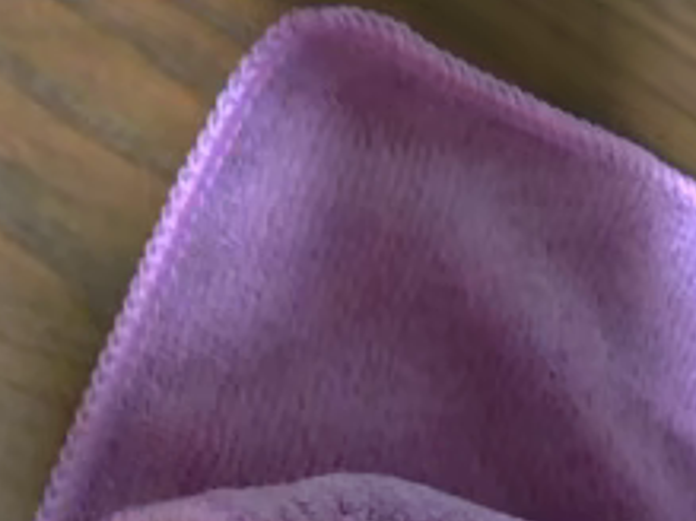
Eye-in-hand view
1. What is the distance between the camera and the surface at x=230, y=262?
15.0 cm
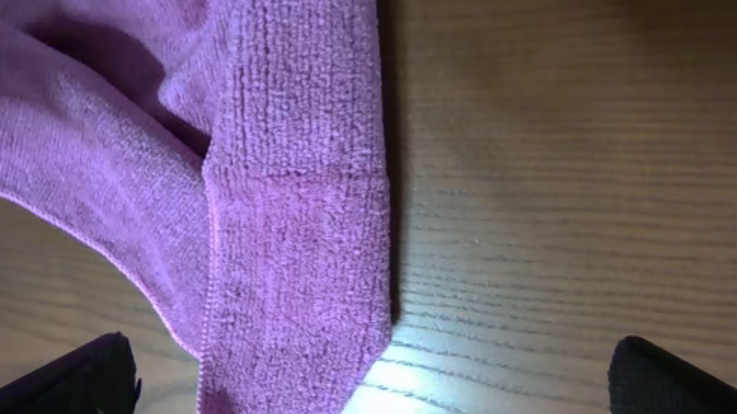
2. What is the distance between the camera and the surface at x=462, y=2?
18.0 cm
